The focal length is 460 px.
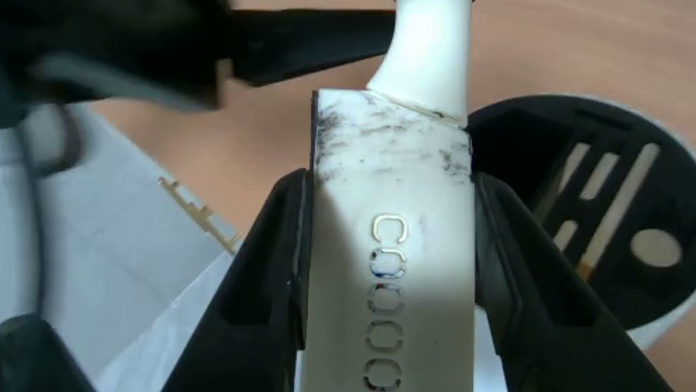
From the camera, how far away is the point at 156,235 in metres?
1.319

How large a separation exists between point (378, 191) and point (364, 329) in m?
0.036

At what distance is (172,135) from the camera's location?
0.665m

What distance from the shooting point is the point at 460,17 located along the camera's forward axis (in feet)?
0.448

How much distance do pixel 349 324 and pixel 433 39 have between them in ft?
0.271

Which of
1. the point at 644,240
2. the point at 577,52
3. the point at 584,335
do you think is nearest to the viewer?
the point at 584,335

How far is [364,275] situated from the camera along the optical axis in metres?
0.118

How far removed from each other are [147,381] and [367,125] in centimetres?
152.5

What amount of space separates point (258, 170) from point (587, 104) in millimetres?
412

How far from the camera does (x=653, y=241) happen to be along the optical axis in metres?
0.209

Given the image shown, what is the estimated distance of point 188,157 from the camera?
630 mm

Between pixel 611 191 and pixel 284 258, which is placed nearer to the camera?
pixel 284 258

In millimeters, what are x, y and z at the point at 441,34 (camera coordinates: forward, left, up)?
(132, -27, 47)

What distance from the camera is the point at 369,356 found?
112 mm

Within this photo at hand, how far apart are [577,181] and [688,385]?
0.799 ft

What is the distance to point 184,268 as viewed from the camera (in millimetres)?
1432

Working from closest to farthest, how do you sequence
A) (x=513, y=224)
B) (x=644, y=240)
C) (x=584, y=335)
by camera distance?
(x=584, y=335) → (x=513, y=224) → (x=644, y=240)

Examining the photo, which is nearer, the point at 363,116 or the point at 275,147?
the point at 363,116

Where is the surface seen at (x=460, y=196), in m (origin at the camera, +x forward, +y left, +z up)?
(0.121, -0.030, 0.000)

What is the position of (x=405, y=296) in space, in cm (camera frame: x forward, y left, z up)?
(11.5, -1.4, -2.5)

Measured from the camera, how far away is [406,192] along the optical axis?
121 mm

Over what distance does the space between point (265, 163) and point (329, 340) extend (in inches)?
19.40

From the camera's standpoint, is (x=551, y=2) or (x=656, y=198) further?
(x=551, y=2)
